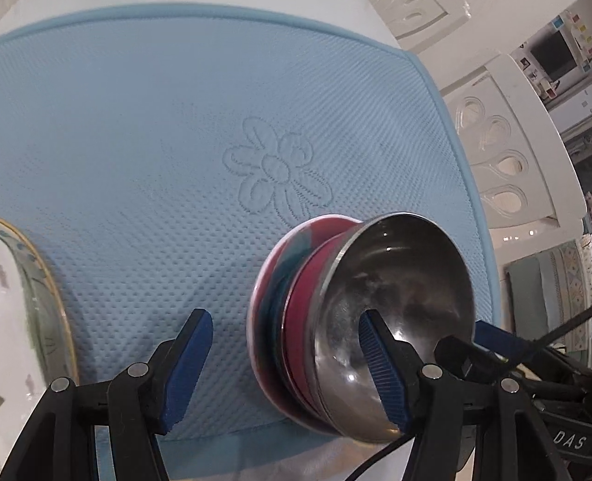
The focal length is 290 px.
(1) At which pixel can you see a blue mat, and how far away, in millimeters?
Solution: column 148, row 141, 196 millimeters
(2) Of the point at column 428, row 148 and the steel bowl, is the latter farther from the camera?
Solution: No
